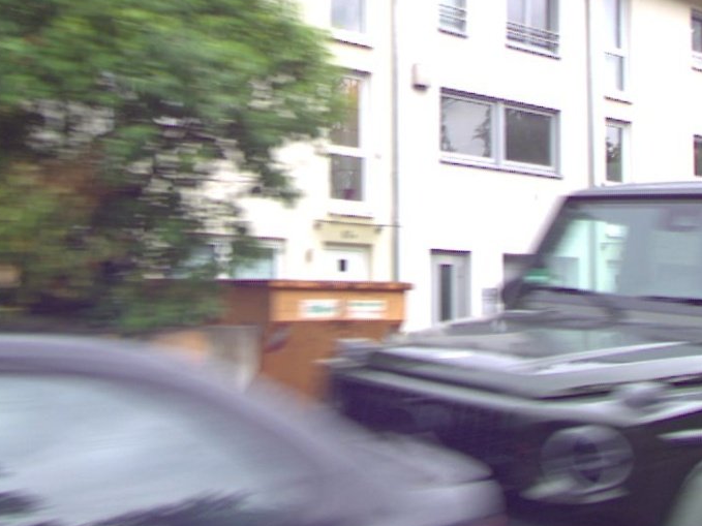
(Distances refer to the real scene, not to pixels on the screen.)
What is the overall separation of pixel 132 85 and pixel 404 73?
11.8m

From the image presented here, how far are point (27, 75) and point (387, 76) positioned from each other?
11.1 meters

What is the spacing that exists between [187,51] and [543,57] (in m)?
14.7

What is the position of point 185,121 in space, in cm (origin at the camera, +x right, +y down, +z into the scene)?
(-116, -94, 705)

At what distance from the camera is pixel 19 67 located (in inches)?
293

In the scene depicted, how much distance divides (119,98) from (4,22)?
3.32ft

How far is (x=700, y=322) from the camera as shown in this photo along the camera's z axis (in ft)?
14.2

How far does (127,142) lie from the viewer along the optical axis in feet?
23.6

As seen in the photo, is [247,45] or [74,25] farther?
[247,45]

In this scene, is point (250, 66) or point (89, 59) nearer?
point (89, 59)

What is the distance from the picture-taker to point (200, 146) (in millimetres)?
6945

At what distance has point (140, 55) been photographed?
21.8ft

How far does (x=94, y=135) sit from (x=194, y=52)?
1286mm

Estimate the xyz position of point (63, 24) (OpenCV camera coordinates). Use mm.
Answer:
(-1847, -1469, 6455)

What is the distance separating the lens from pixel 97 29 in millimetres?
6889

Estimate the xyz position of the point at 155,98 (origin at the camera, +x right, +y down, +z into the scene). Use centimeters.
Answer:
(-128, -102, 657)

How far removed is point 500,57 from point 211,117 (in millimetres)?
12981

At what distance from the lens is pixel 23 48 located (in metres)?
6.69

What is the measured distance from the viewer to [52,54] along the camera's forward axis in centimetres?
686

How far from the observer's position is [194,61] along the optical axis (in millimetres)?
6707
